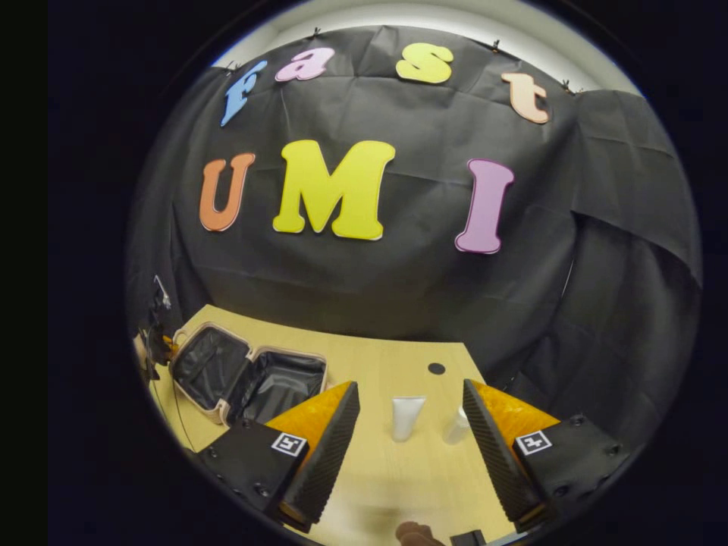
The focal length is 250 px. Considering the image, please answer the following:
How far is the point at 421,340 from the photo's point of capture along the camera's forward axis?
0.841 m

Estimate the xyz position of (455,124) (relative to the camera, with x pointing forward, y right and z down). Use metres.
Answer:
(0.593, 0.242, -0.520)

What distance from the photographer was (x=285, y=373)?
1.959 feet

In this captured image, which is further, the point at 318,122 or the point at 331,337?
the point at 331,337

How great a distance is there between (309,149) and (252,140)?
0.808ft

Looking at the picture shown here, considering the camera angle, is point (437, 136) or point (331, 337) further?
point (331, 337)

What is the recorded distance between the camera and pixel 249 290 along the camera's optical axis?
829 mm

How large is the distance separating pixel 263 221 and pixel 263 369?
50.2 centimetres

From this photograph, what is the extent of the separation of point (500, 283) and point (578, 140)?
76.0 cm

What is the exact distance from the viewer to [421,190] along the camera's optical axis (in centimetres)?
66.9

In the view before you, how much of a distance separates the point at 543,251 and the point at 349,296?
708 millimetres

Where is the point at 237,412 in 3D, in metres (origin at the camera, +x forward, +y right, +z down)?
(0.426, -0.313, 0.342)

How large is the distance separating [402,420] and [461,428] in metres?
0.129

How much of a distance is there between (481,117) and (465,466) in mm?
1079

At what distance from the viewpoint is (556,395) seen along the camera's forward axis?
2.258 ft

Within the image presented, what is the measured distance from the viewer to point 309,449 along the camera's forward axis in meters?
0.070

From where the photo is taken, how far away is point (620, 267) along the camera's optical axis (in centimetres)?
50.0

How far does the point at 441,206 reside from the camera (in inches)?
26.39

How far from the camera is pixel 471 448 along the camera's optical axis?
393 millimetres

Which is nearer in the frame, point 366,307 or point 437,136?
point 437,136

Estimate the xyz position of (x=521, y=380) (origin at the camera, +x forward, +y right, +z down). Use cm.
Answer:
(90.6, 73.4, 57.7)
